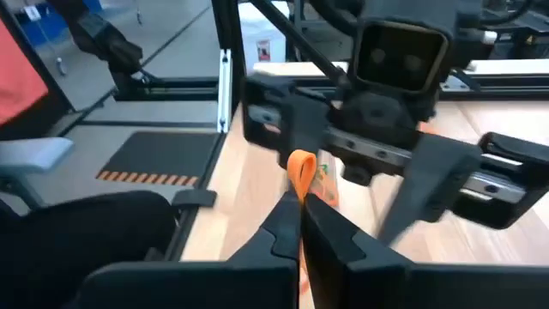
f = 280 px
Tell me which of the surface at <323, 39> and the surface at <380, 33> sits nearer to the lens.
The surface at <380, 33>
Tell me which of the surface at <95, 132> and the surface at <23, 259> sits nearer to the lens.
The surface at <23, 259>
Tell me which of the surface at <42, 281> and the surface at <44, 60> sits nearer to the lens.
The surface at <42, 281>
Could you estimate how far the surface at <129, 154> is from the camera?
1.74 m
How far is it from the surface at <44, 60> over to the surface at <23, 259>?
2.97 m
